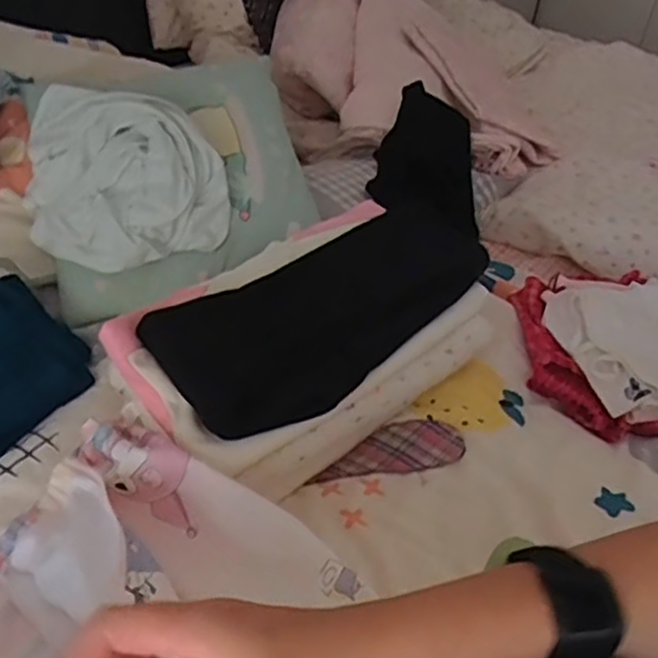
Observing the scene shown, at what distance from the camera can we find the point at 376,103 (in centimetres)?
106.0

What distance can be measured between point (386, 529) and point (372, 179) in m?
0.503

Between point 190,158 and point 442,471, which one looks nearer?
point 442,471

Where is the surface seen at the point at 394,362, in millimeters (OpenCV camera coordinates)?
(59, 30, 622)

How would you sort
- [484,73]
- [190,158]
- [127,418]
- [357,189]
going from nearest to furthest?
[127,418] < [190,158] < [357,189] < [484,73]

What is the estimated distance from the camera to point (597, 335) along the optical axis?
695 millimetres

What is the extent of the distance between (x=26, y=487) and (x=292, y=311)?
27.5 centimetres

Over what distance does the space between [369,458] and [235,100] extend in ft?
1.496

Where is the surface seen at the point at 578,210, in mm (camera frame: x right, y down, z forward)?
(350, -166, 958)

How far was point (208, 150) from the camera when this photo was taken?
746 millimetres

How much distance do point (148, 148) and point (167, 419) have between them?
0.329m

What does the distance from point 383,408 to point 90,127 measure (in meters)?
0.456

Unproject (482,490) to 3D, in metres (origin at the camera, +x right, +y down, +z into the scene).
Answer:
(0.136, 0.144, 0.607)

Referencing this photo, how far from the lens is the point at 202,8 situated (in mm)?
1105

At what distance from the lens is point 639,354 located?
68.6cm

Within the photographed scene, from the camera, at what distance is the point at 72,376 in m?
0.660

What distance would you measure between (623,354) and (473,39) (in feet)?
2.746

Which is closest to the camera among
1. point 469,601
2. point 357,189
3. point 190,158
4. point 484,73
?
point 469,601

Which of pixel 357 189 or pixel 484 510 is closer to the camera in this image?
pixel 484 510

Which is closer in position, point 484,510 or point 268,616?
point 268,616

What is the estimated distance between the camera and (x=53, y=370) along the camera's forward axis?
2.169 feet

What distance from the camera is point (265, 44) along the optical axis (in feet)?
3.702

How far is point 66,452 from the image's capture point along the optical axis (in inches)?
24.38
